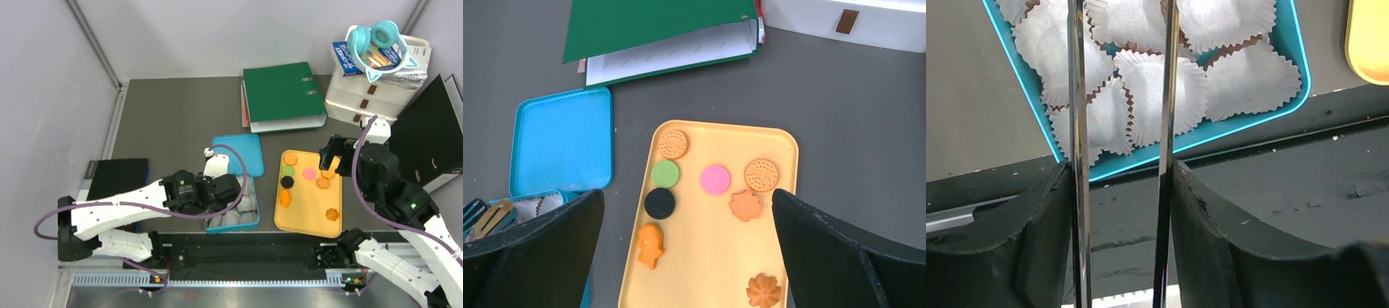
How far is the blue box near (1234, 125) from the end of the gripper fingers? 14.4 centimetres
